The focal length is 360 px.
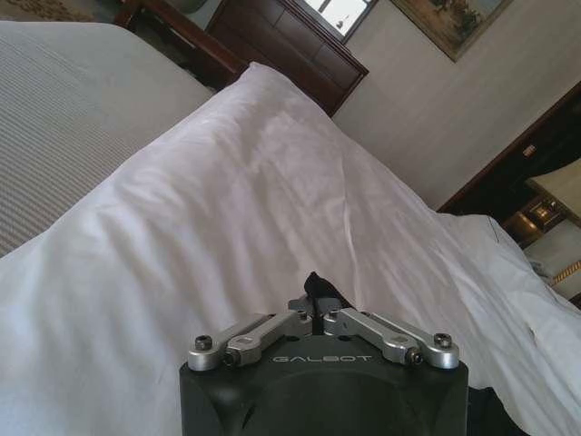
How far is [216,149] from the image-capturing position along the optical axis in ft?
1.786

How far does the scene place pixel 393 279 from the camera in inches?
24.59

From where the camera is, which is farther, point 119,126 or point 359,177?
point 359,177

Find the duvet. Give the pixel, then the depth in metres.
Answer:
(272, 182), 0.604 metres

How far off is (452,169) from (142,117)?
332.8 centimetres

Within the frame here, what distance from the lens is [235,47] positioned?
105.64 inches

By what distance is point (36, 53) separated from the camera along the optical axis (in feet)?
2.454

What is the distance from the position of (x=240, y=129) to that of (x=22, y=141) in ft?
1.158

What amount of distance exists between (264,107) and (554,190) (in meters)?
2.102

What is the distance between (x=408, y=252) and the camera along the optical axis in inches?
31.41

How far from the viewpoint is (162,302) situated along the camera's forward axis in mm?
267

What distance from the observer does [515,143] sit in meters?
3.280

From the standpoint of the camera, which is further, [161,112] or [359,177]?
[359,177]

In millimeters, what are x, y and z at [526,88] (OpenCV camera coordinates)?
(2080, -1197, 3153)

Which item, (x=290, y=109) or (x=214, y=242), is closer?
(x=214, y=242)

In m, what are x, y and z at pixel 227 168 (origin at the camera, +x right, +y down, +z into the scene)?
(-0.093, -0.078, 0.513)

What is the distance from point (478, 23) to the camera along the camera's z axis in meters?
2.933

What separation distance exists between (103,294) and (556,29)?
12.804 feet
